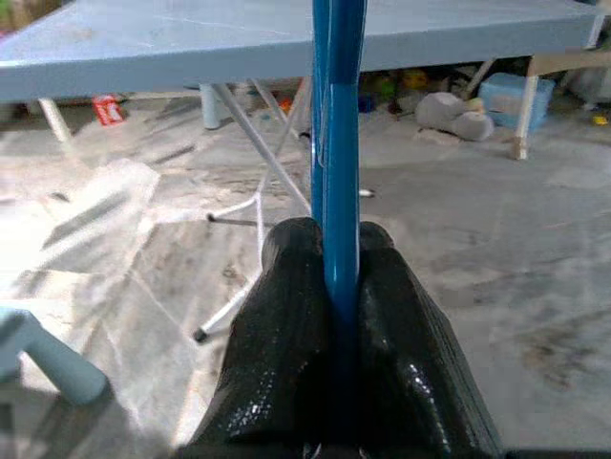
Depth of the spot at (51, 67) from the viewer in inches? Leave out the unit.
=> 18.0
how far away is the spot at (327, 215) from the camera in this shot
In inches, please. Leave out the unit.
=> 2.8
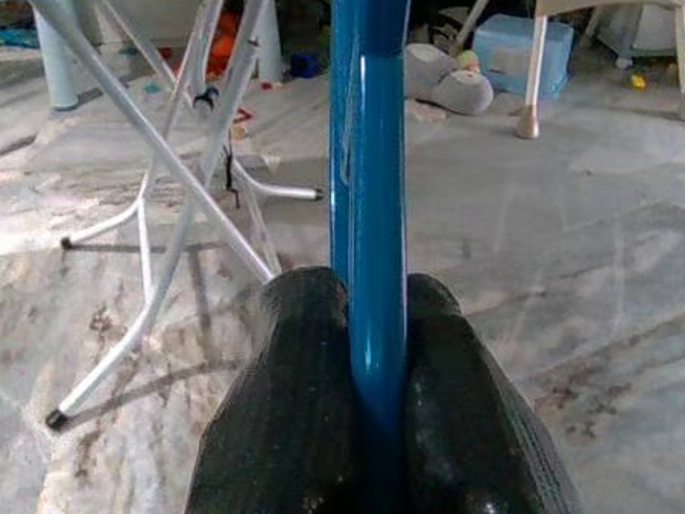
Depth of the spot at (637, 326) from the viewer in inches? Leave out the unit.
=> 46.2
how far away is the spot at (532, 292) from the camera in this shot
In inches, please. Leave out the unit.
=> 48.8
